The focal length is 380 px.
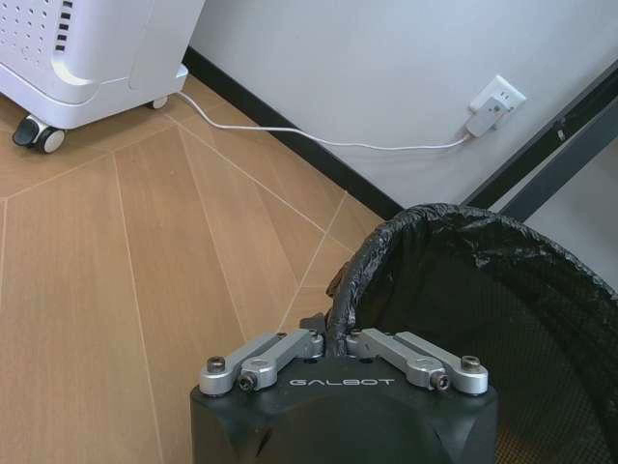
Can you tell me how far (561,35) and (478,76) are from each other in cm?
15.8

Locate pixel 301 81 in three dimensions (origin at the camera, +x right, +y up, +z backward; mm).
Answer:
(-23, 376, -919)

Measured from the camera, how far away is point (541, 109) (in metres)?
0.809

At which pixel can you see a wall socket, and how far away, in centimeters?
[495, 104], 80.8 centimeters

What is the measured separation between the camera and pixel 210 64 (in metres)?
0.954

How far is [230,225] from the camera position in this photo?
2.234 feet

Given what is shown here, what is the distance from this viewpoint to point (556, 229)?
0.925 metres

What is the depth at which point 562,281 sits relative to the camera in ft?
0.804

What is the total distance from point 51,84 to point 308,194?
54.0 centimetres

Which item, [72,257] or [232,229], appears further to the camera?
[232,229]

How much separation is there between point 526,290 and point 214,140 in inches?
28.60

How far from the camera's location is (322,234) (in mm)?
823

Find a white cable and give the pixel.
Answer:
(318, 139)

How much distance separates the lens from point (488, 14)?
75.3cm

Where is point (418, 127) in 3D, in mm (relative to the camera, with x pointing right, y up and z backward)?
(254, 259, -895)

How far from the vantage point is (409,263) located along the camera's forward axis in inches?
9.57

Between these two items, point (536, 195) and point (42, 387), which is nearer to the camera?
point (42, 387)

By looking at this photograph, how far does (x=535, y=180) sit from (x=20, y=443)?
75.5cm

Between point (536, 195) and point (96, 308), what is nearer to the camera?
point (96, 308)

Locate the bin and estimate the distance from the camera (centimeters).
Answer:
(483, 310), 27.0 centimeters
